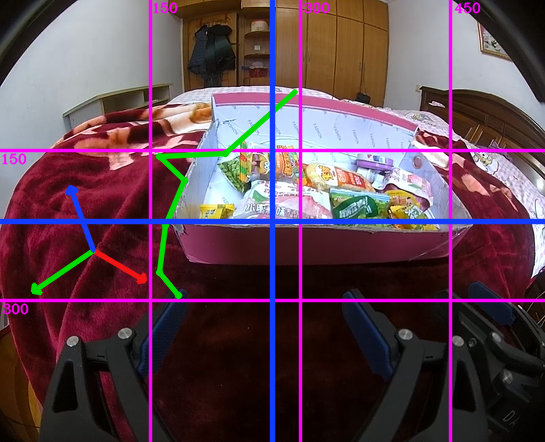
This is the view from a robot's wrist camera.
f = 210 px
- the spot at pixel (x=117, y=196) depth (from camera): 18.3 cm
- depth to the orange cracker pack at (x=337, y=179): 19.7 cm
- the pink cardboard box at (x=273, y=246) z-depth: 13.9 cm
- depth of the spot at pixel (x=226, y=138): 24.2 cm
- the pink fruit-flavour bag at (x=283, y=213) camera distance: 14.7 cm
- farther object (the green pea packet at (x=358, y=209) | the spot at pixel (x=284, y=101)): the spot at pixel (x=284, y=101)
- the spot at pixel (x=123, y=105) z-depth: 109.2 cm
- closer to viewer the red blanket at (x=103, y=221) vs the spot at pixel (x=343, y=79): the red blanket at (x=103, y=221)
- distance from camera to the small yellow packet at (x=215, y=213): 16.9 cm
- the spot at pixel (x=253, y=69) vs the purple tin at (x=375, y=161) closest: the purple tin at (x=375, y=161)
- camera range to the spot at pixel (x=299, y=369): 11.0 cm
